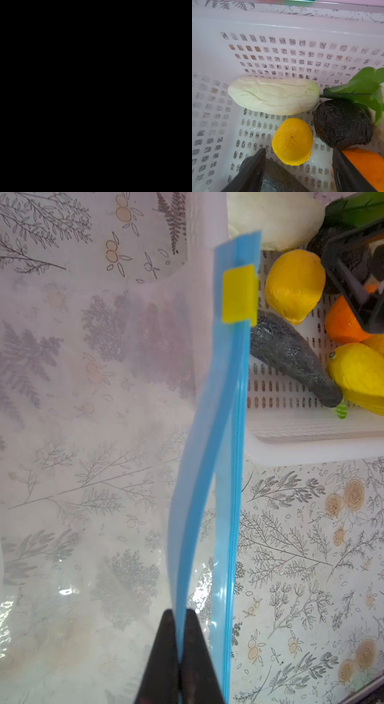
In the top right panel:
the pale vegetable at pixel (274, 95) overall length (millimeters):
124
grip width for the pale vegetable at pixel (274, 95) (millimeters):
47
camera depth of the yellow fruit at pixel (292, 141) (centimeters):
12.6
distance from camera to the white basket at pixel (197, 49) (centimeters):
11.1
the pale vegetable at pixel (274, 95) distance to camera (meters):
0.142
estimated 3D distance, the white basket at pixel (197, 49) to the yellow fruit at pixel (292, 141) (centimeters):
13.6
